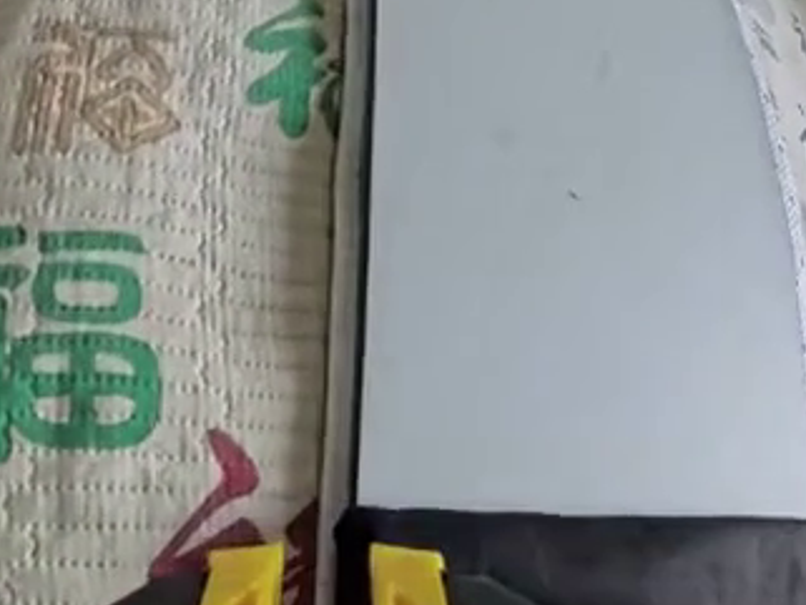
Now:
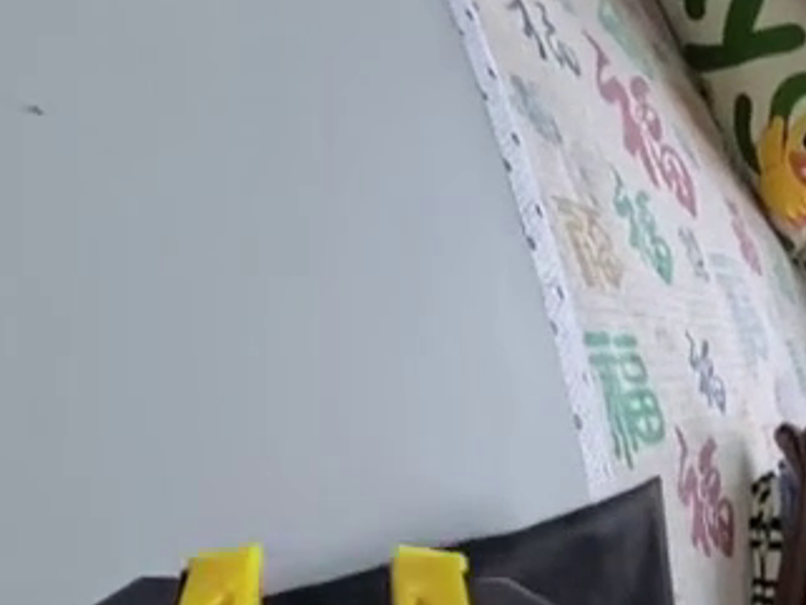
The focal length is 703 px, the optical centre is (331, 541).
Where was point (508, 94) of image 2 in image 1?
[799, 221]
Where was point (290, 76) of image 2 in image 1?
[686, 197]
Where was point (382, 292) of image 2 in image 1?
[726, 371]
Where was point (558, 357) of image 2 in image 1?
out of view
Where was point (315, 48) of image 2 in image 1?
[699, 176]
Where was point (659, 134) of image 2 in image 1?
out of view
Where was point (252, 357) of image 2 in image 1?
[664, 400]
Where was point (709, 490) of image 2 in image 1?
out of view
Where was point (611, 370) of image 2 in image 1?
out of view
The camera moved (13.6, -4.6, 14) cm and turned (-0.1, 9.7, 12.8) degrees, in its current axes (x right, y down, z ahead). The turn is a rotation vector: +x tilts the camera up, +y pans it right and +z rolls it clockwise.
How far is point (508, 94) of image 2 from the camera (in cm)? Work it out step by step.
Same point in image 1: (799, 221)
Lens distortion: too large to triangulate
Depth by eye ≈ 47.0 cm
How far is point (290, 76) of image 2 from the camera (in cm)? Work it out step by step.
Same point in image 1: (686, 197)
Lens distortion: too large to triangulate
Depth by eye ≈ 31.1 cm
